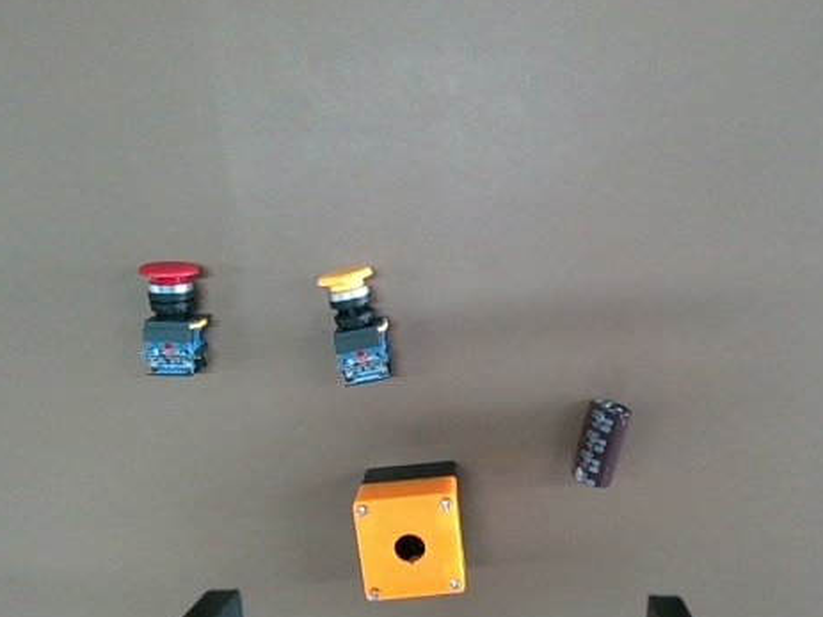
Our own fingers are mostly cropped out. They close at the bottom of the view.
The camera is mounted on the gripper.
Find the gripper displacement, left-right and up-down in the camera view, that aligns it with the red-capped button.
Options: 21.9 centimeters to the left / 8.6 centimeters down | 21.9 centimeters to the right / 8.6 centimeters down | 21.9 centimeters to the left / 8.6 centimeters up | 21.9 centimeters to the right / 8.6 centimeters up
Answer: 21.9 centimeters to the left / 8.6 centimeters up
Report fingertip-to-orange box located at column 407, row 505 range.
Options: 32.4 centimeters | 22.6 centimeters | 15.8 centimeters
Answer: 32.4 centimeters
